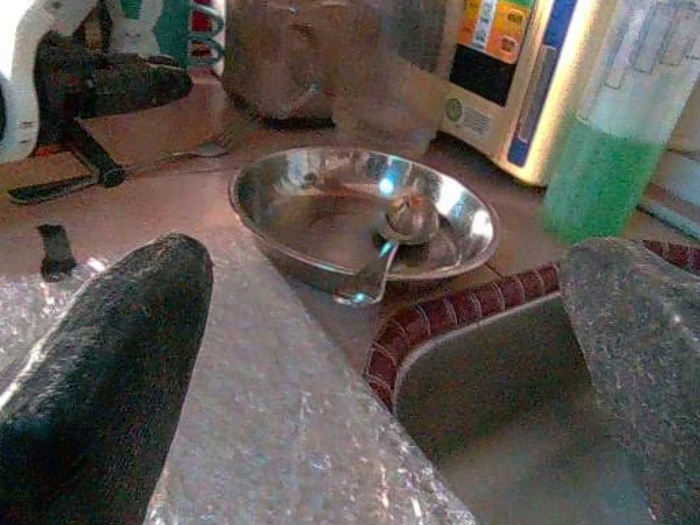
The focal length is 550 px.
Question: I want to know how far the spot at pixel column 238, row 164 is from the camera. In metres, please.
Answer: That's 0.410 m.

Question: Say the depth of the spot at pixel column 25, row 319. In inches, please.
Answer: I'd say 9.0 in.

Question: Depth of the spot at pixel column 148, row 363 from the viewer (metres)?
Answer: Approximately 0.073 m.

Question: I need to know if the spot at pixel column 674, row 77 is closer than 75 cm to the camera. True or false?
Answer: True

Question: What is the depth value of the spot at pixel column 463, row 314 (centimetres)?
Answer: The spot at pixel column 463, row 314 sits about 31.2 cm away.

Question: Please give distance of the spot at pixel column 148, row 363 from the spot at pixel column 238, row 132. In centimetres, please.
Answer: Best guess: 40.8 cm.

